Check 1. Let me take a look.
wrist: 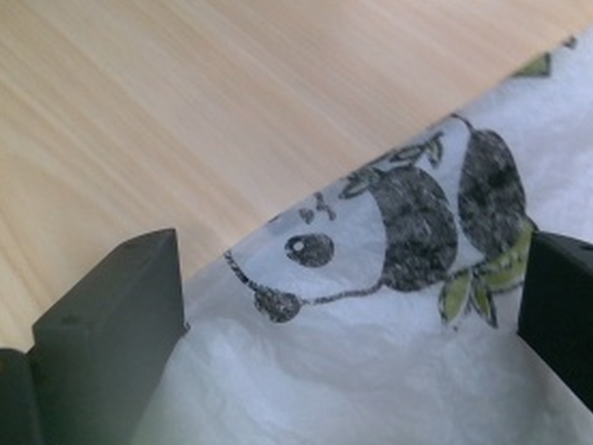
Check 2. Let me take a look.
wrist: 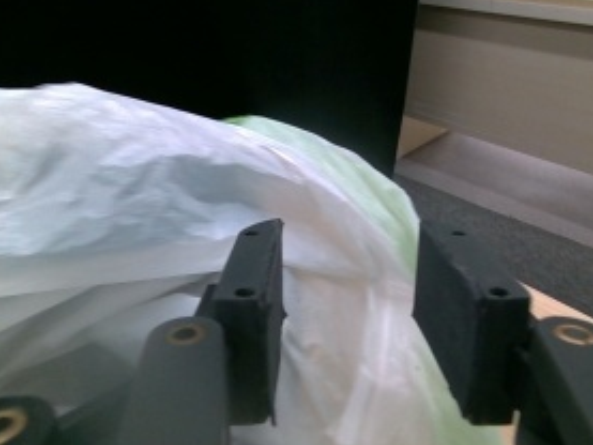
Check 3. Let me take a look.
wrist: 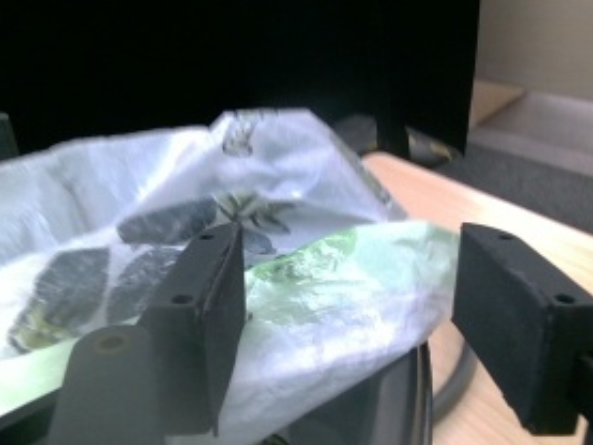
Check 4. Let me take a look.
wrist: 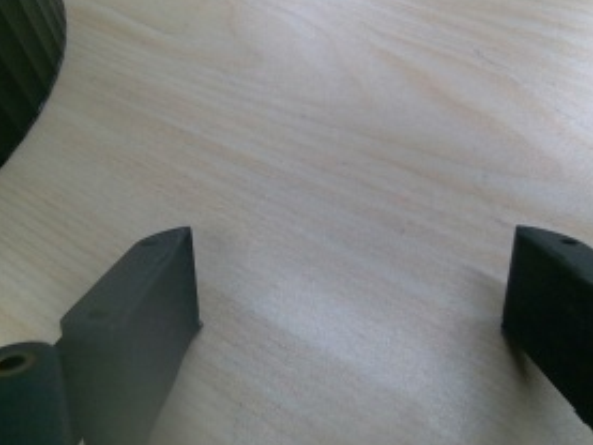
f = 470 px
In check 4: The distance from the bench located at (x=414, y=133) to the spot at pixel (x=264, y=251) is 2 inches.
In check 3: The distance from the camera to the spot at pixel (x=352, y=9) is 63 inches.
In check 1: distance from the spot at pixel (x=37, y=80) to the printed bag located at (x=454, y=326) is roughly 5 inches
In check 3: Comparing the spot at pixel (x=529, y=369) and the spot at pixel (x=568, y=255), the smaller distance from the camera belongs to the spot at pixel (x=529, y=369).
